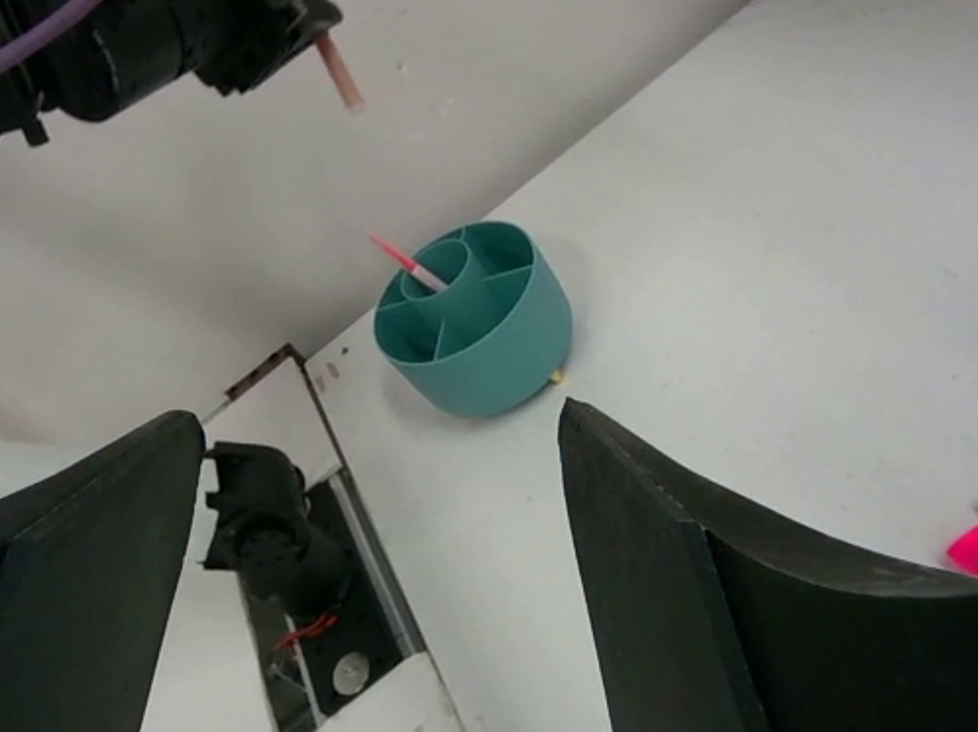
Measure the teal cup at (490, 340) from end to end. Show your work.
Physical span ≈ 14.7 cm
Edges: (422, 249), (531, 395)
Apparent span = sqrt((531 - 422)^2 + (395 - 249)^2) = 182 px
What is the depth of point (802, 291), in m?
0.546
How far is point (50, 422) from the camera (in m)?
0.818
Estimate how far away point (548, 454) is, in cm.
57.9
